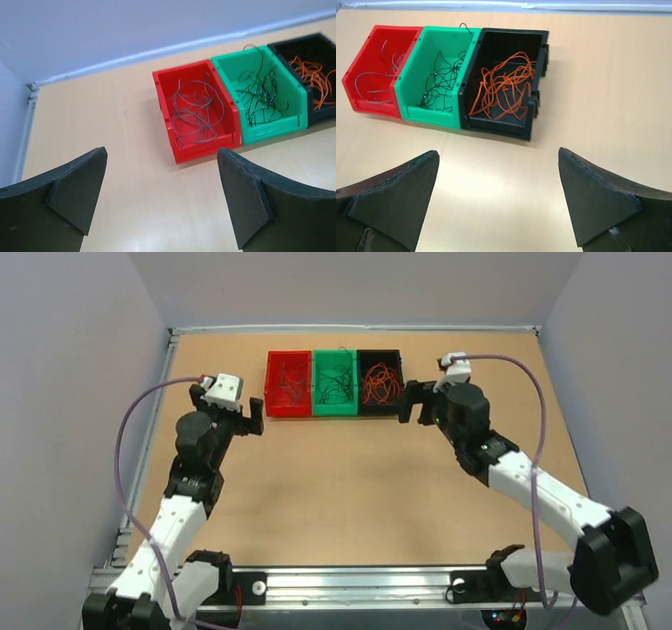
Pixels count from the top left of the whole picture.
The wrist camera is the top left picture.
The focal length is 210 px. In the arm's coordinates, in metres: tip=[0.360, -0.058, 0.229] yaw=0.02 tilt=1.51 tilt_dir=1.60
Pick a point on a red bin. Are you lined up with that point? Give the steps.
Red bin: pixel (206, 149)
Where the gripper would land if lowered vertically: (181, 217)
Error right in the picture: about 0.047 m
Error up in the picture: about 0.102 m
Picture right, in the arm's axes = (cos(yaw), sin(yaw)) = (cos(0.02), sin(0.02)) = (1.000, 0.020)
Picture up, in the arm's axes = (-sin(yaw), cos(yaw)) = (-0.020, 1.000)
Move = error right * picture right + error up * picture up = 0.047 * (1.000, 0.020) + 0.102 * (-0.020, 1.000) = (0.045, 0.103) m
New position = tip + move = (0.360, -0.058) + (0.045, 0.103) = (0.405, 0.045) m
Distance to move = sqrt(0.045^2 + 0.103^2) = 0.112 m
Lined up (within 0.02 m)? 0.112 >= 0.02, so no
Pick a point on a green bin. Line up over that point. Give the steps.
Green bin: pixel (273, 128)
Where the gripper would land if lowered vertically: (181, 217)
Error right in the picture: about 0.168 m
Error up in the picture: about 0.132 m
Picture right, in the arm's axes = (cos(yaw), sin(yaw)) = (cos(0.02), sin(0.02)) = (1.000, 0.020)
Picture up, in the arm's axes = (-sin(yaw), cos(yaw)) = (-0.020, 1.000)
Move = error right * picture right + error up * picture up = 0.168 * (1.000, 0.020) + 0.132 * (-0.020, 1.000) = (0.165, 0.135) m
New position = tip + move = (0.360, -0.058) + (0.165, 0.135) = (0.525, 0.077) m
Distance to move = sqrt(0.165^2 + 0.135^2) = 0.213 m
Already lined up (within 0.02 m)? 0.213 >= 0.02, so no
